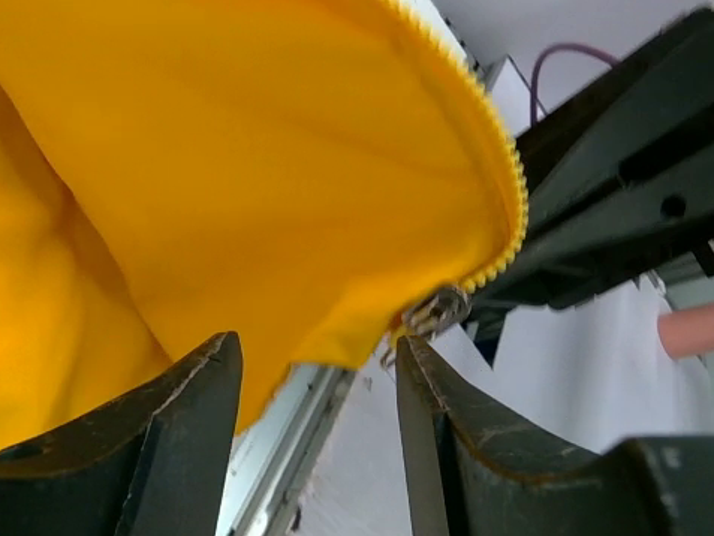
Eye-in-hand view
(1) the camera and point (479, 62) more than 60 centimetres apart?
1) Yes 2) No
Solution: 1
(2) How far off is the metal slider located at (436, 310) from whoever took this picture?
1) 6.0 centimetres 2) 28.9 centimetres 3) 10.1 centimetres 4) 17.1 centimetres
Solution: 4
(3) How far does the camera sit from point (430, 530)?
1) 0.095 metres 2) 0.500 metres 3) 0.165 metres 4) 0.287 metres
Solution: 1
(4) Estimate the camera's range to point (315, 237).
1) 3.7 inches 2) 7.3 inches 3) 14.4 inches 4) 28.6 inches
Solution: 2
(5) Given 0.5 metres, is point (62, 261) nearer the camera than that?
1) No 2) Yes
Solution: 2
